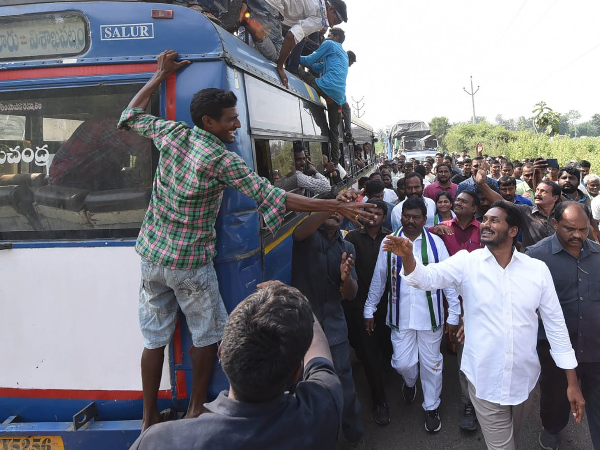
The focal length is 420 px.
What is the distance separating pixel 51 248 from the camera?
7.88 ft

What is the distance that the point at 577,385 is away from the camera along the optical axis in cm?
243

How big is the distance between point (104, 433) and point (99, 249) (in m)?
1.01

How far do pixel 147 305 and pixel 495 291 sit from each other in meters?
1.98

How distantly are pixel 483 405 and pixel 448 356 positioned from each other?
237 cm

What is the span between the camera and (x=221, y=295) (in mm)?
2369

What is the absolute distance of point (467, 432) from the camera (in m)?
3.39

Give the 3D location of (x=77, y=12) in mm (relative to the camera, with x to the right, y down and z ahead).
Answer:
(-1262, -1205, 2379)

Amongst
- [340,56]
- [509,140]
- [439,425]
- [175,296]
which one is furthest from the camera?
[509,140]

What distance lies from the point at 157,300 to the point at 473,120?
4769 cm

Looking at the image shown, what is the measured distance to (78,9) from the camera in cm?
237

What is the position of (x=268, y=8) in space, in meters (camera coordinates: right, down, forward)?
(-0.33, -2.26, 4.36)

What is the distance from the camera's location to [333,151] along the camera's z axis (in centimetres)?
621

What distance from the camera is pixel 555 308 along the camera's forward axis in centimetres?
244

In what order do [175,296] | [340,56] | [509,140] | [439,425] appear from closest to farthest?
[175,296] → [439,425] → [340,56] → [509,140]

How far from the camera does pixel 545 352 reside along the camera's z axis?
304 centimetres

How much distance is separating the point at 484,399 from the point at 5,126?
3239 mm

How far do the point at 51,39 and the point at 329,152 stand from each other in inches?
162

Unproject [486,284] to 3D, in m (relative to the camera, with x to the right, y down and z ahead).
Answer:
(1.11, 0.36, 2.49)

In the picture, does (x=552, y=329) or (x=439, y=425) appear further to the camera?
(x=439, y=425)

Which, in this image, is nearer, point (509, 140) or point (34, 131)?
point (34, 131)

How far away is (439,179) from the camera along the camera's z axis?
21.4ft
